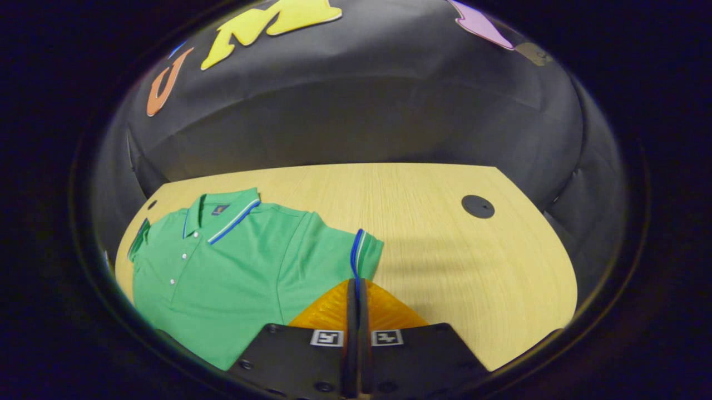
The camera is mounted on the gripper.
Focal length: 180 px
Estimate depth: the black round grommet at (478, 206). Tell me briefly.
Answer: I'd estimate 21 cm.
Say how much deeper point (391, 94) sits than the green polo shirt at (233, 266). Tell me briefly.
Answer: Something like 9 cm.
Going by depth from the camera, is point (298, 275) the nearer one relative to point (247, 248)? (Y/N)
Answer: Y
